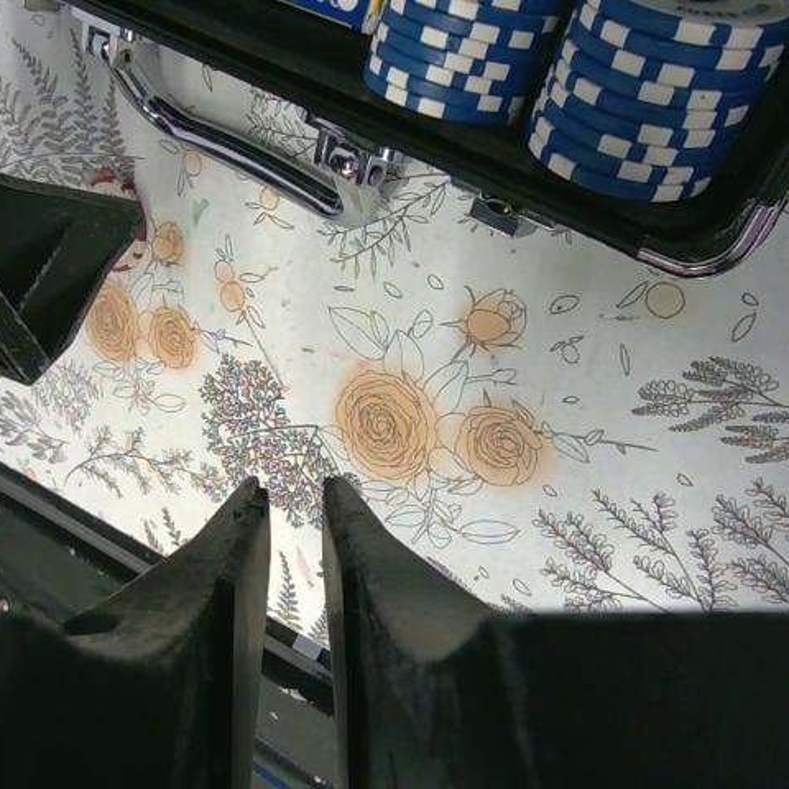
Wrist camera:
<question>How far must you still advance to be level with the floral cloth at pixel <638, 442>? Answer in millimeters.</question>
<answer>34 millimeters along the approach axis.</answer>
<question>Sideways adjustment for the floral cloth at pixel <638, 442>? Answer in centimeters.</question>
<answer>Something like 9.4 centimeters right.</answer>
